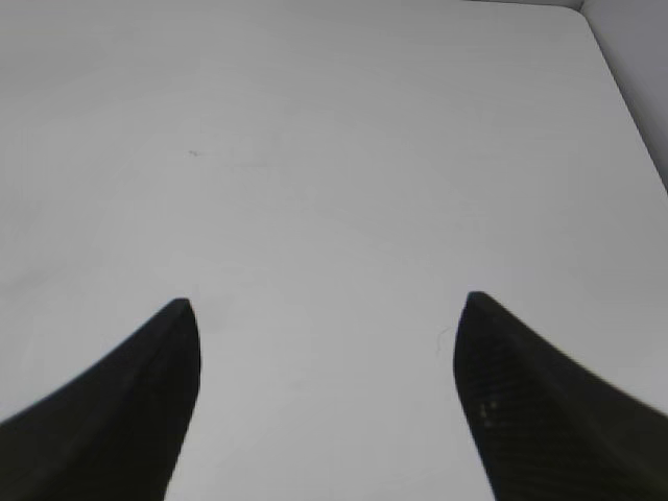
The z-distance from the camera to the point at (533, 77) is 52.6 cm.
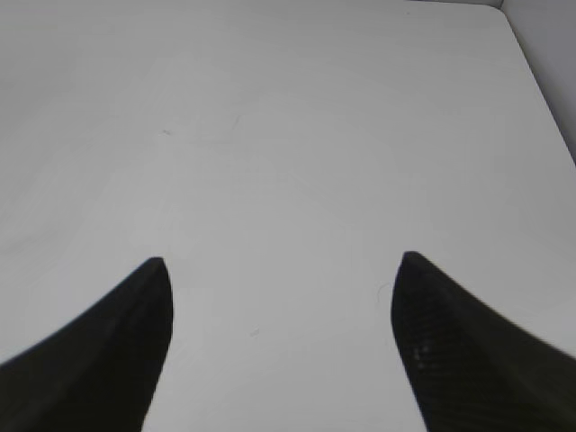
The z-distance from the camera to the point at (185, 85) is 49.0 cm.
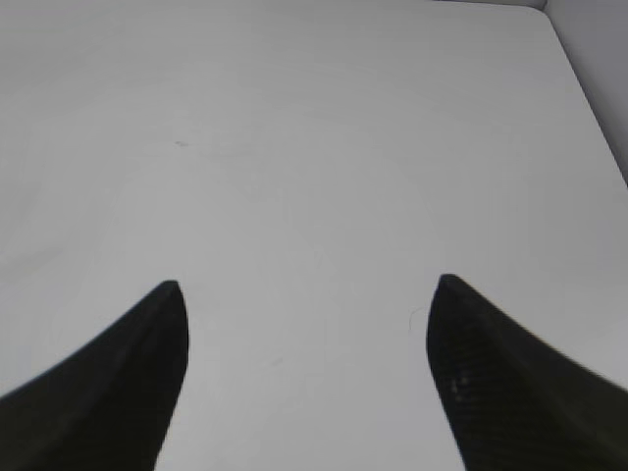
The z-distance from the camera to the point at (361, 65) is 52.7 cm.
